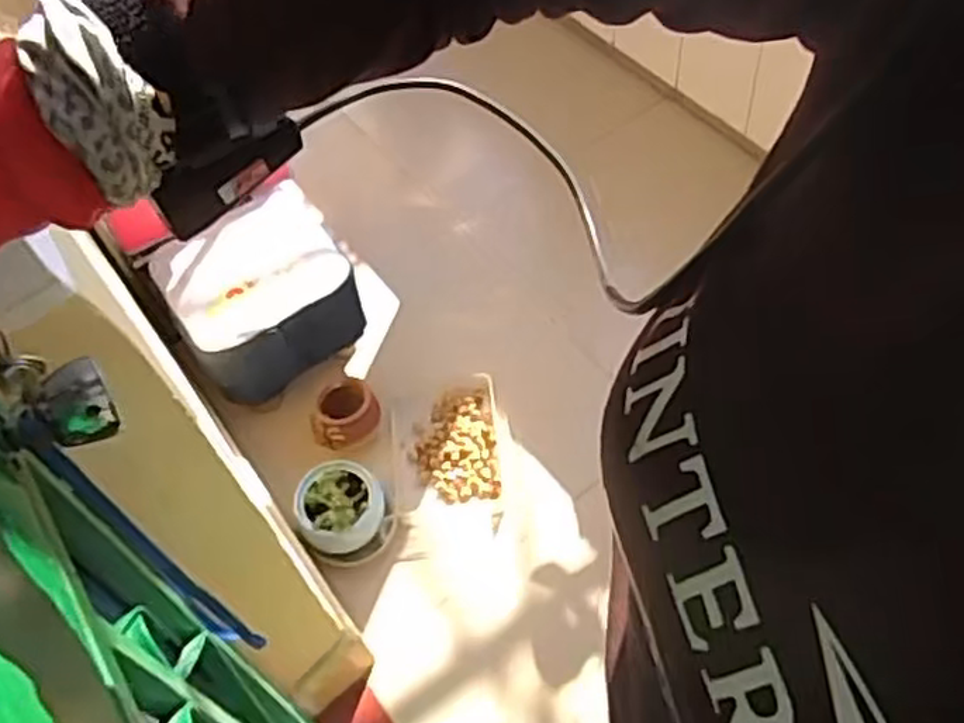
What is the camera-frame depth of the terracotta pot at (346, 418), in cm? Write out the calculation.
Opposite edges: (346, 376), (346, 449)
True span across the view ≈ 12.1 cm
Span in the image = 449 − 376 = 73 px
Focal length ≈ 890 px
Distance from the camera = focal length × true span ÷ span in the image = 890 × 12.1 ÷ 73 = 147.5 cm
